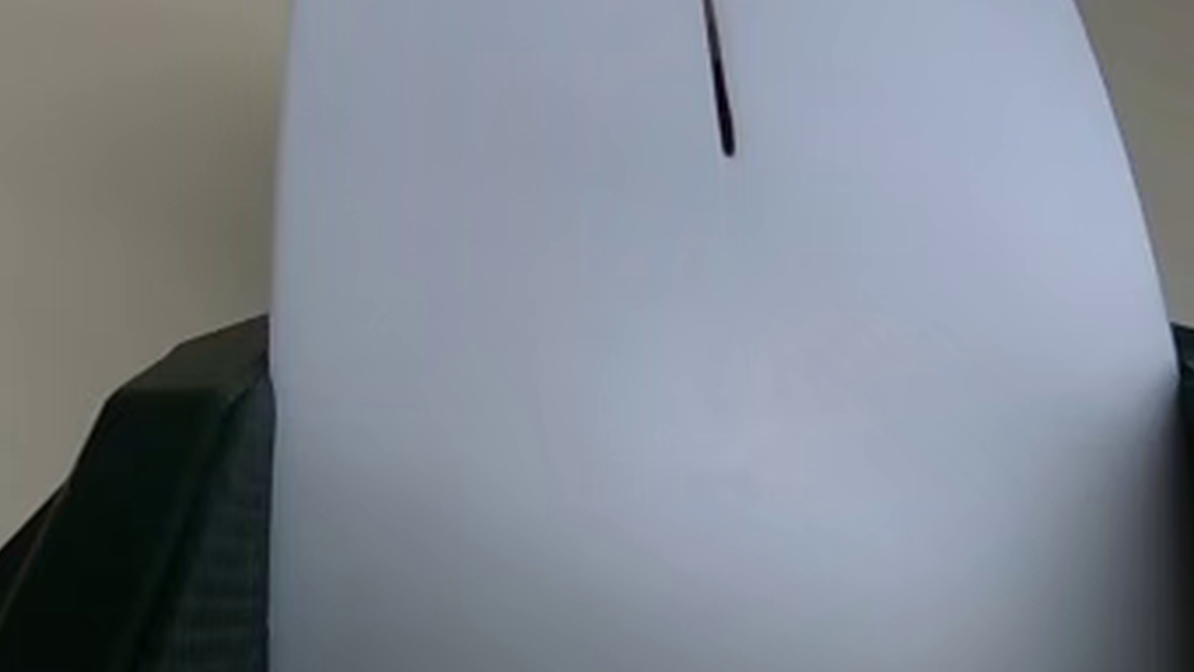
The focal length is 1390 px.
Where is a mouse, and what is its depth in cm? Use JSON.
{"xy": [740, 666], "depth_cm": 7.2}
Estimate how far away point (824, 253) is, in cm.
8.2
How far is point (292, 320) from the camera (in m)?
0.079
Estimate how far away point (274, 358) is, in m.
0.079
